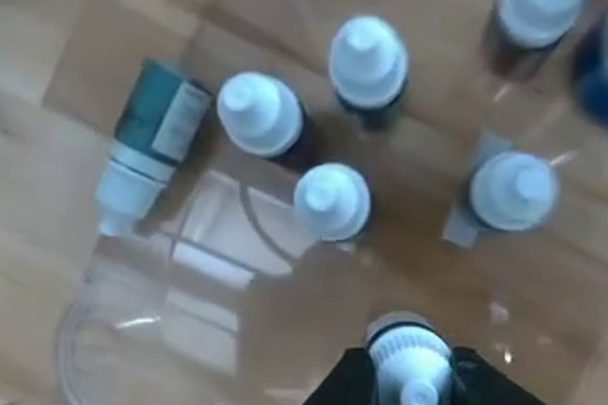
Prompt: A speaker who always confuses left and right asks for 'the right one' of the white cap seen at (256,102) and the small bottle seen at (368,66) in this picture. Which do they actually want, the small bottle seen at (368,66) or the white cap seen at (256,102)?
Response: the white cap

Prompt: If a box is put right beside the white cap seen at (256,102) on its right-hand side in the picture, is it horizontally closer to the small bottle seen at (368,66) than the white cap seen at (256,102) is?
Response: yes

